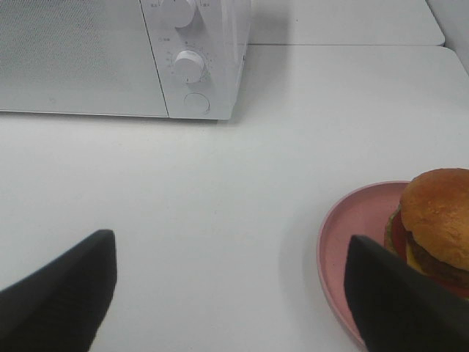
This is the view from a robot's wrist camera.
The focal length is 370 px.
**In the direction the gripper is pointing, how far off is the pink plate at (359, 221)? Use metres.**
0.246

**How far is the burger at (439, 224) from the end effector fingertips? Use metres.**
0.187

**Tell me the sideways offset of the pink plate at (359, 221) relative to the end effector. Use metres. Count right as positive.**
0.133

